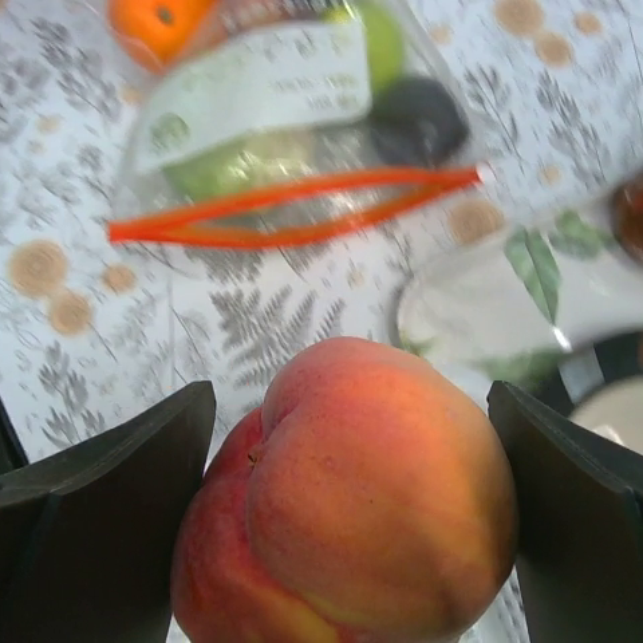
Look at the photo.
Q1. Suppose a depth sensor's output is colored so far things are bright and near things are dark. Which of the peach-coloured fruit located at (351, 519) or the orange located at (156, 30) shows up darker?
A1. The peach-coloured fruit.

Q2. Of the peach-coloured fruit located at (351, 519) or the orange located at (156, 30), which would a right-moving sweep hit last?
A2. The peach-coloured fruit.

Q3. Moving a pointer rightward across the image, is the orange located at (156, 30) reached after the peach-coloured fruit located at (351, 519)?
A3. No.

